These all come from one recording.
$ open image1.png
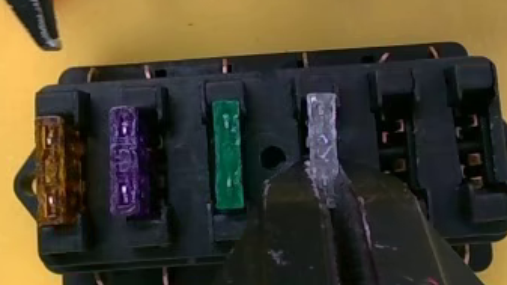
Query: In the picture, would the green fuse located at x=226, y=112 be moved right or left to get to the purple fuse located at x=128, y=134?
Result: Left.
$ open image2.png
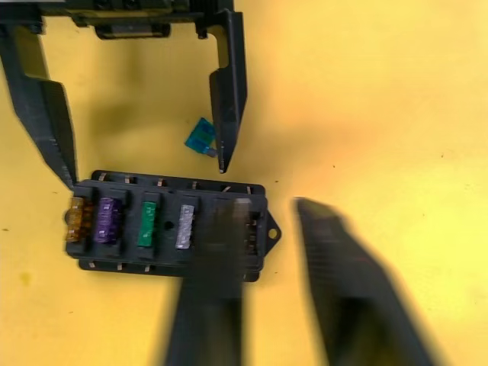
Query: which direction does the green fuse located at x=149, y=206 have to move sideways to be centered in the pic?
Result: Right.
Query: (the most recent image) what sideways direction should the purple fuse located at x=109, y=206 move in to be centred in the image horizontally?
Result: Right.
